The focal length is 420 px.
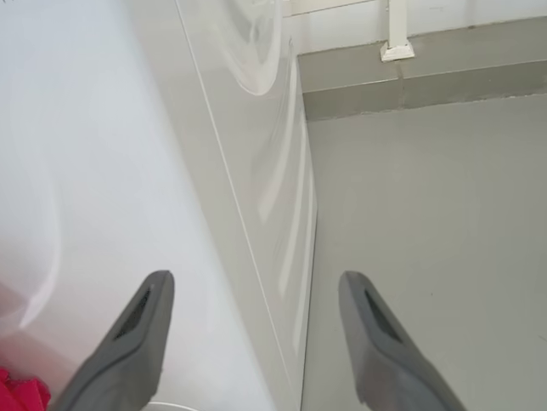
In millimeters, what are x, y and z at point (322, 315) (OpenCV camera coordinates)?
(72, 164, 611)

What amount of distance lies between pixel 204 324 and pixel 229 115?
14.6 centimetres

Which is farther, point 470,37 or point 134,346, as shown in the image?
point 470,37

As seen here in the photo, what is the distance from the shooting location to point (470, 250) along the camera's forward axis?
0.669 meters

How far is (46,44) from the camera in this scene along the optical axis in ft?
0.579

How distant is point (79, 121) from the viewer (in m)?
0.197

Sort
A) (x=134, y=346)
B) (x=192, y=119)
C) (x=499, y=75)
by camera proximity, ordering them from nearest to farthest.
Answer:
(x=134, y=346) → (x=192, y=119) → (x=499, y=75)

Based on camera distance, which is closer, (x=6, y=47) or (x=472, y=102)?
(x=6, y=47)

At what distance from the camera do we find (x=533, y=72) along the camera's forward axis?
3.246 feet

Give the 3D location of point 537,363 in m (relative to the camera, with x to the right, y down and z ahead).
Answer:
(0.319, 0.191, 0.501)

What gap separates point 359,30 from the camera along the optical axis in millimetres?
1183

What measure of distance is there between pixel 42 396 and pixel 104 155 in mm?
313

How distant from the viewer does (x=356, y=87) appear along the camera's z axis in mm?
1053

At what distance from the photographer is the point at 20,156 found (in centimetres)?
23.8

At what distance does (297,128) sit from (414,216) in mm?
294

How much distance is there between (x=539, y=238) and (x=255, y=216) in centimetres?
54.3

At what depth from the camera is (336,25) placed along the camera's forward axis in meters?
1.182

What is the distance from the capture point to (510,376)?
49.4cm

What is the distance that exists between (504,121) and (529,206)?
30.2 centimetres

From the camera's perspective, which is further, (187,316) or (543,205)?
(543,205)

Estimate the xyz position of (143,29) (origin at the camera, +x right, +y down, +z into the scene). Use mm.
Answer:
(-55, -74, 179)

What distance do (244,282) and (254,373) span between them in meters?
0.090

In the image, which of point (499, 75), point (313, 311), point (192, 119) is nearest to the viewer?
point (192, 119)
